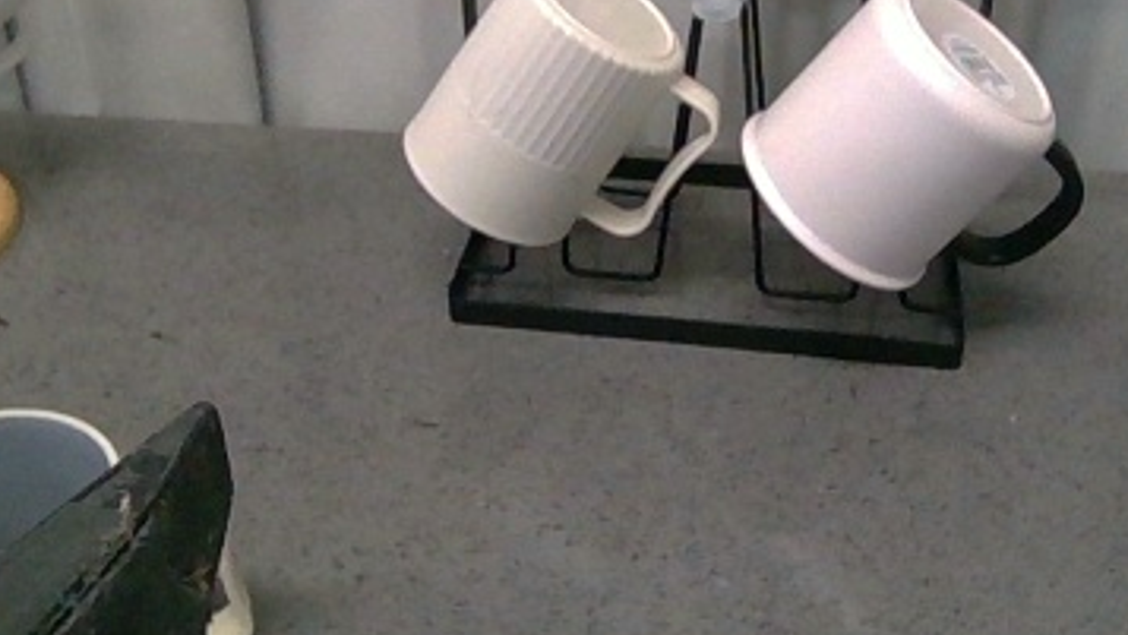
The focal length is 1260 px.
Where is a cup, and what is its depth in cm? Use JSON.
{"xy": [564, 67], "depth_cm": 47.2}
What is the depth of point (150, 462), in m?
0.09
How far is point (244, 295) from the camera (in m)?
0.58
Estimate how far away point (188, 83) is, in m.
0.71
